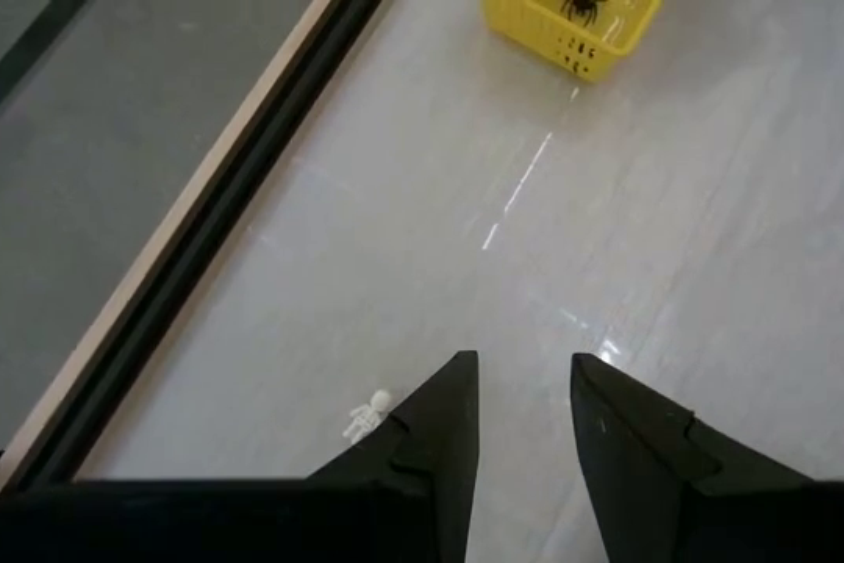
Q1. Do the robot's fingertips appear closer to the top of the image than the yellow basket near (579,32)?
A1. no

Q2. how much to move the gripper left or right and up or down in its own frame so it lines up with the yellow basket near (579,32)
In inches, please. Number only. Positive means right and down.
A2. [1.9, -3.8]

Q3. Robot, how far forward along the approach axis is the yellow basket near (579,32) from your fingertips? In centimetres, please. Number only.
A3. 23.7

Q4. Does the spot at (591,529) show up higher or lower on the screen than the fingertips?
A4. lower

